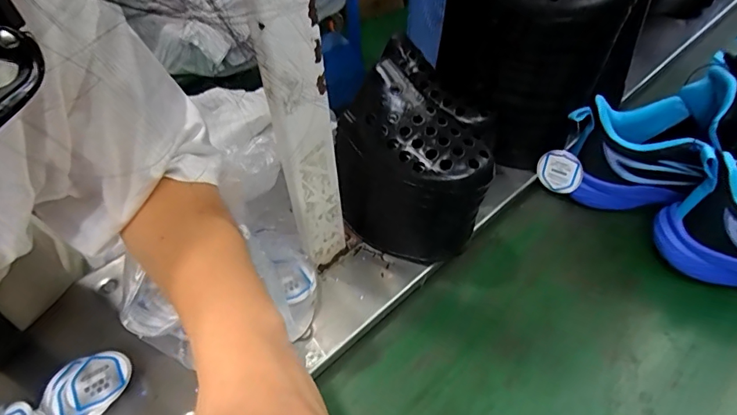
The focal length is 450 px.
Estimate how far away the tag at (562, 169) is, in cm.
49.5
